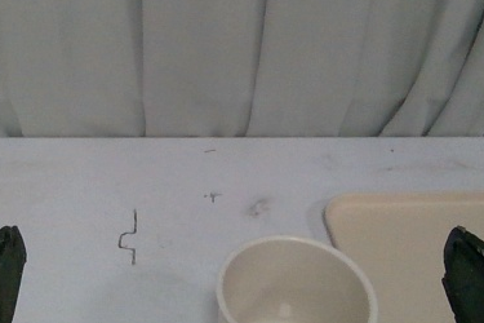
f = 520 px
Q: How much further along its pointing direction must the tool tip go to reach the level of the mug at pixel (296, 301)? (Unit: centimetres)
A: 18.3
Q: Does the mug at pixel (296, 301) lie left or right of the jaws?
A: right
